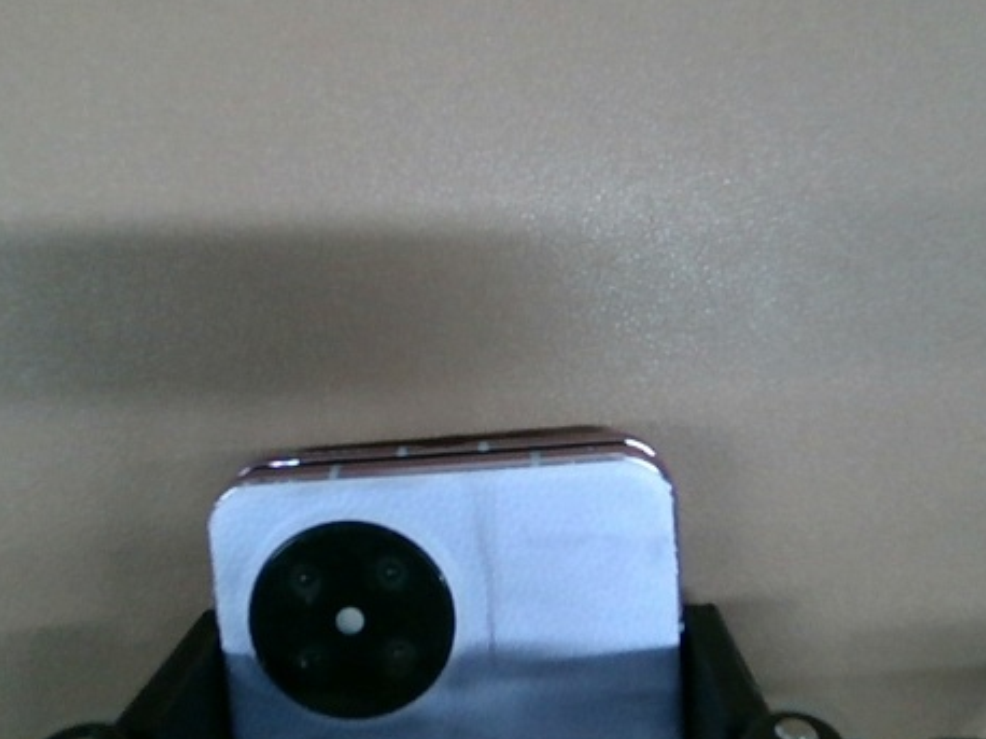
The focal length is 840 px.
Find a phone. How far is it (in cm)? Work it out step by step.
Position in the image: (448, 612)
Edge pixels: (226, 658), (679, 629)
Size in pixels = √((679 − 226)² + (658 − 629)²) = 454 px
Actual size ≈ 7.2 cm
Depth = focal length × actual size ÷ size in pixels = 840 × 7.2 ÷ 454 = 13.3 cm
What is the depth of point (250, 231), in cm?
14.5
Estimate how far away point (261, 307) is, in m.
0.146
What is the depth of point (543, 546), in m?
0.129
